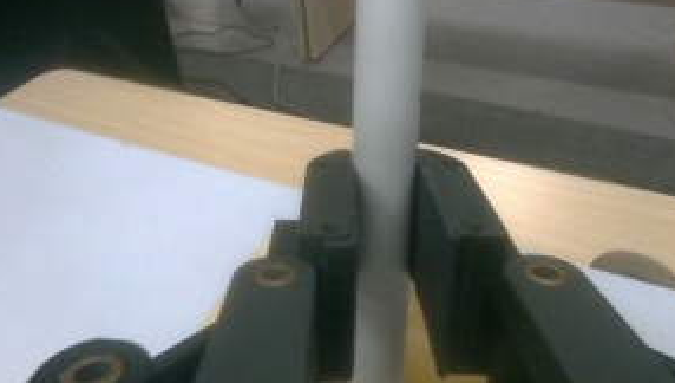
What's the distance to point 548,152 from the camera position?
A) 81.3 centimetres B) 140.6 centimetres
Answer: B) 140.6 centimetres
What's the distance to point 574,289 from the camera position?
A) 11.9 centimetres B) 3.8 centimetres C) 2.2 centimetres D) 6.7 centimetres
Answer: D) 6.7 centimetres
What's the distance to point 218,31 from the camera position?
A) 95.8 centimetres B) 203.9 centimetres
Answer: B) 203.9 centimetres
